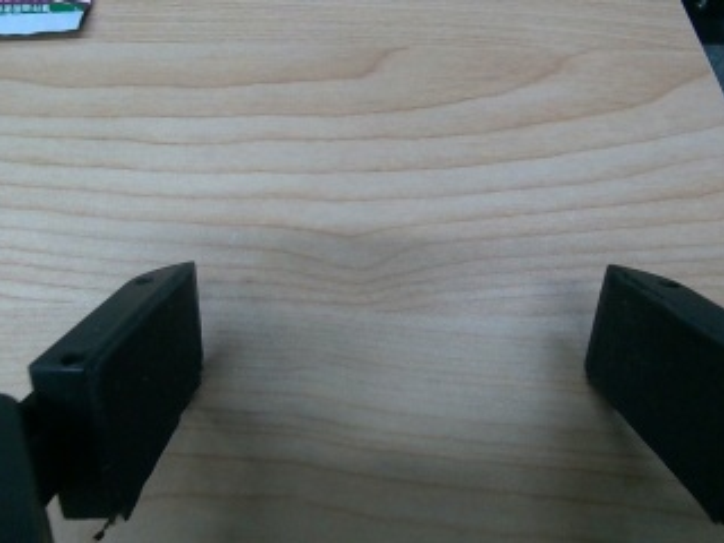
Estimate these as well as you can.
the spot at (367, 265) distance to camera: 12 centimeters
which nearer the spot at (363, 498) or the spot at (279, 111): the spot at (363, 498)
distance from camera to the spot at (435, 288): 11 centimeters
depth difference (the spot at (182, 143) farther than the spot at (607, 331)): 4 centimeters
range to the spot at (510, 315): 11 centimeters
point-to-point distance the spot at (607, 331)–the spot at (435, 288): 4 centimeters
